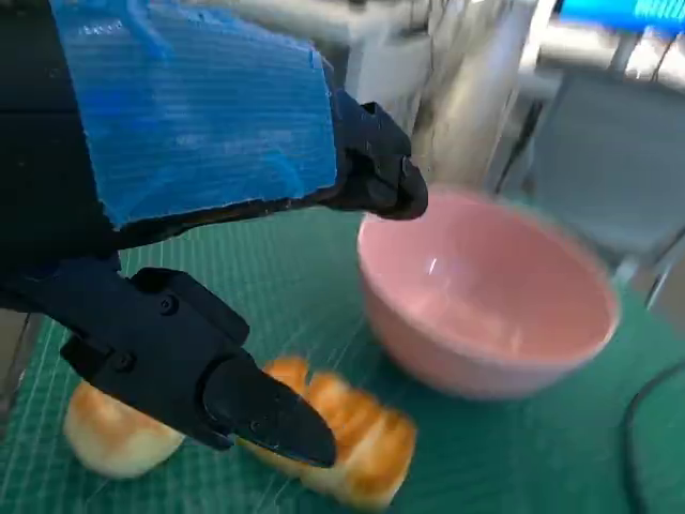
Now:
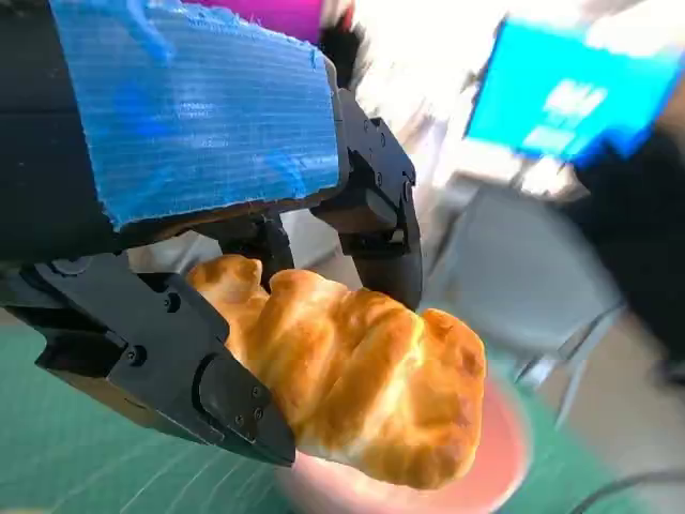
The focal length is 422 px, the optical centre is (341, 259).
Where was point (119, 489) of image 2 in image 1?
[256, 319]
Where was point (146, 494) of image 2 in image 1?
[278, 323]
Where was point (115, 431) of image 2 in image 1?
[244, 275]
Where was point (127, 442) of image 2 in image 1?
[256, 285]
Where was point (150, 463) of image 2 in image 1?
[277, 301]
